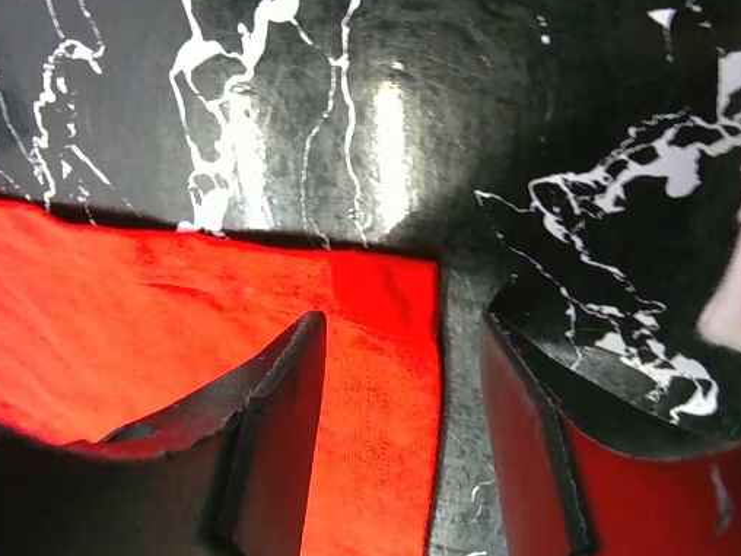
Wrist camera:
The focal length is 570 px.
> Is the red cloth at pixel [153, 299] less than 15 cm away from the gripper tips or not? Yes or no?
yes
